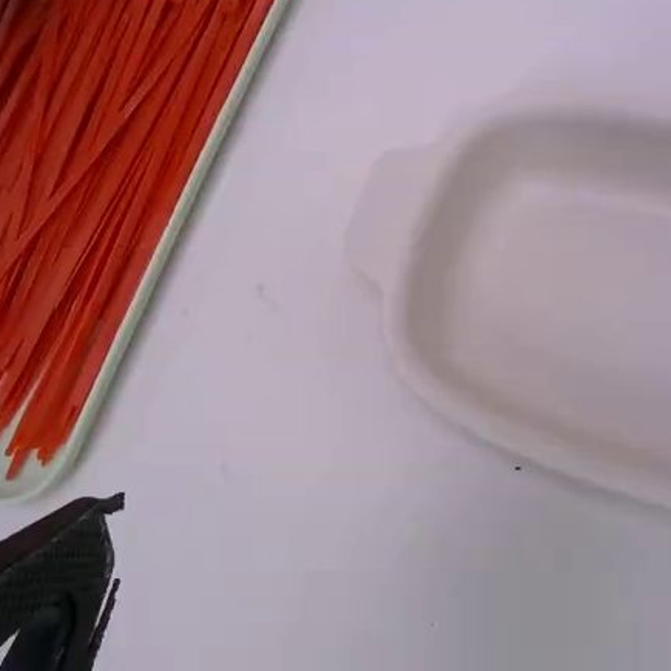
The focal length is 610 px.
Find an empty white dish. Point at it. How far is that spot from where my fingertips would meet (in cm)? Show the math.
Where the fingertips would meet: pixel (402, 529), depth ≈ 9.5 cm
Empty white dish: pixel (642, 303), depth ≈ 25.6 cm
Ahead = object depth - fingertip depth = 25.6 - 9.5 = 16.1 cm
Right of the fingertips ≈ 10.3 cm
Down from the fingertips ≈ -3.7 cm
Distance = √(ahead² + right² + down²) = √(16.1² + 10.3² + (-3.7)²) = 19.5 cm
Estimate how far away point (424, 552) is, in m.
0.247
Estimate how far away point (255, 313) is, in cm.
28.9
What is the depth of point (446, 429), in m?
0.259
